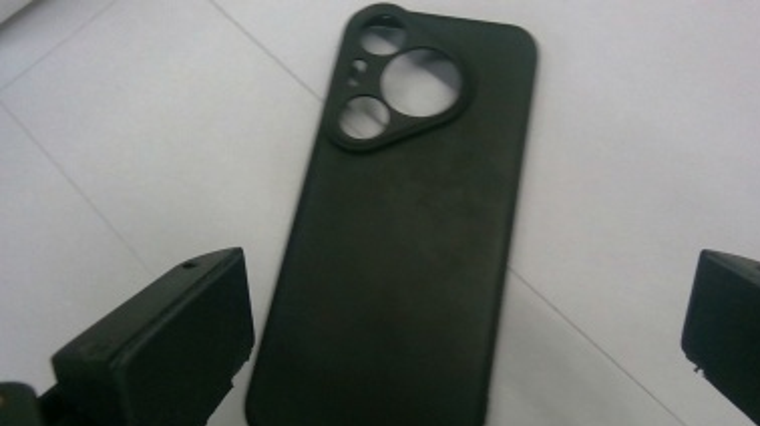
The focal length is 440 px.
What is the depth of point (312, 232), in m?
0.155
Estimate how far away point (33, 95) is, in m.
0.181
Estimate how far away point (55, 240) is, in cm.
16.6
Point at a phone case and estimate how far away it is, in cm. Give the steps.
Pixel: (368, 388)
Edges: (295, 216), (504, 258)
Apparent size = sqrt((504 - 295)^2 + (258 - 216)^2) = 213 px
Actual size ≈ 7.6 cm
Depth = focal length * actual size / apparent size = 440 * 7.6 / 213 = 15.7 cm
